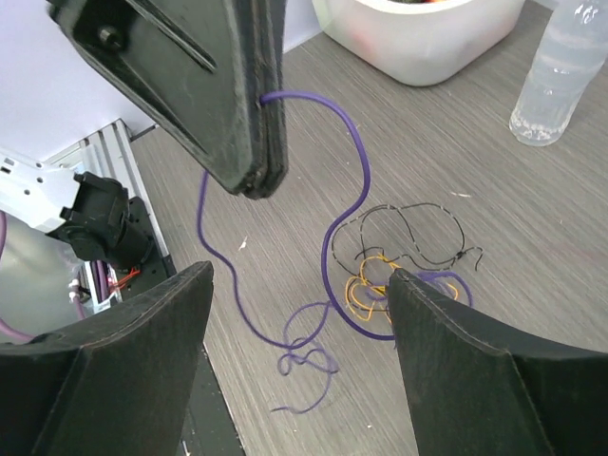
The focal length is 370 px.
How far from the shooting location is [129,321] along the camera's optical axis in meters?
0.087

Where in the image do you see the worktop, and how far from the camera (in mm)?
(532, 286), 398 mm

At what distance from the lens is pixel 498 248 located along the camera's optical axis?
42.5cm

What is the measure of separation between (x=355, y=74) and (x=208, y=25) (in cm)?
55.4

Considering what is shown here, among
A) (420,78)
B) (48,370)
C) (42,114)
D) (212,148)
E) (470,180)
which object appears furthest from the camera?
(42,114)

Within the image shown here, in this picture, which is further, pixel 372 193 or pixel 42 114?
pixel 42 114

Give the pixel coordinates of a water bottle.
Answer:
(560,66)

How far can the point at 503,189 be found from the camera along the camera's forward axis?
457 mm

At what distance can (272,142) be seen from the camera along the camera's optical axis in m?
0.108

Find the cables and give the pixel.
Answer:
[357, 279]

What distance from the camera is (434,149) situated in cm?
50.7

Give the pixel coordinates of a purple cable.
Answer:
[365, 166]

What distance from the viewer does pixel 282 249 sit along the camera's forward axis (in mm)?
492

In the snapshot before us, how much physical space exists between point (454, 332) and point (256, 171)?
0.212 ft

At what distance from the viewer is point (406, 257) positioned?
0.446m

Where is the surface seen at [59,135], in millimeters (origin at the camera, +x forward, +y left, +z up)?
(672, 449, 168)

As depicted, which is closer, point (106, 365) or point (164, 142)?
point (106, 365)

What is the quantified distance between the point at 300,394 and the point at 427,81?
1.511 ft

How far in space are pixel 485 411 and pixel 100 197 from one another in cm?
46.0

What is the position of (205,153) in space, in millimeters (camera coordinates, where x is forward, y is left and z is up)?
(108, 29, 22)

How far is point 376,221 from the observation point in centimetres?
47.8
